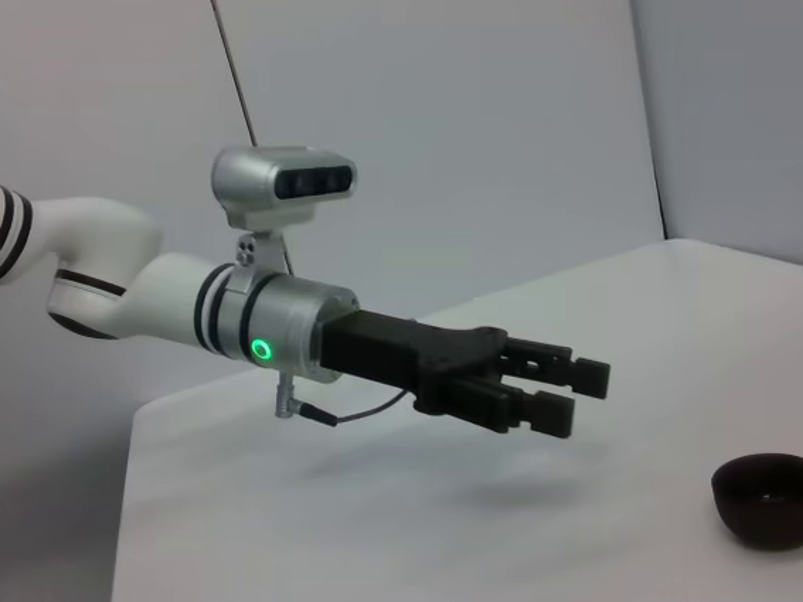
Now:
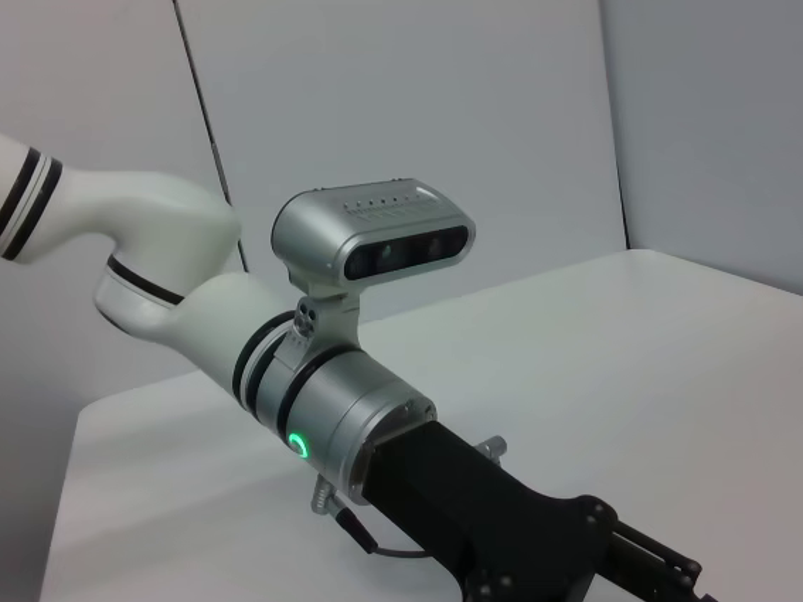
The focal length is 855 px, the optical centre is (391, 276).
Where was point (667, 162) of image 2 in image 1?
[702, 152]
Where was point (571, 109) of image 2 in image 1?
[604, 103]
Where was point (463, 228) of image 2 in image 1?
moved
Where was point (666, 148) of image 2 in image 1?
[700, 138]
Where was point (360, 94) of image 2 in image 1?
[396, 94]
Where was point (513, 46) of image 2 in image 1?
[545, 42]
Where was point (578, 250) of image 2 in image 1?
[614, 242]
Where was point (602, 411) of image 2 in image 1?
[647, 395]
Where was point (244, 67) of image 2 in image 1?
[283, 71]
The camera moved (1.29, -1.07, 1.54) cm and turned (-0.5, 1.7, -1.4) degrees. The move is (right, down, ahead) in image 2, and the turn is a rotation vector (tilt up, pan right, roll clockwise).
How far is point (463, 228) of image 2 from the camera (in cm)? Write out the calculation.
In image 1: it moved, so can't triangulate
Depth ≈ 42.1 cm
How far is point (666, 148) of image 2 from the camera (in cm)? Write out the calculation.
In image 1: (700, 138)
Lens distortion: small
Corrected for the turn = (700, 138) rotated by (0.5, -1.7, 1.4) degrees = (675, 139)
Disparity in x = 675 − 666 = 9 px, too small to triangulate
Depth ≈ 82.2 cm
